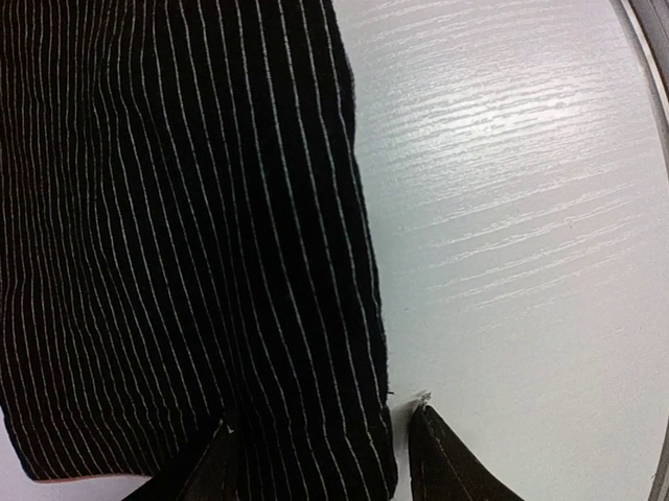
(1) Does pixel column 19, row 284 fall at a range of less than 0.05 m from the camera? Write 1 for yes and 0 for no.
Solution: 0
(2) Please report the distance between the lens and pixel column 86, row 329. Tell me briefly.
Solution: I'd say 0.10 m.
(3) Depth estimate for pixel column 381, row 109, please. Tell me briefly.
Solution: The depth is 0.09 m.
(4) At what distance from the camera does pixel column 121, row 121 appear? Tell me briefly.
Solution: 0.09 m, roughly.
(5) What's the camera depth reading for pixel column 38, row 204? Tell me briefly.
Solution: It's about 0.10 m away.
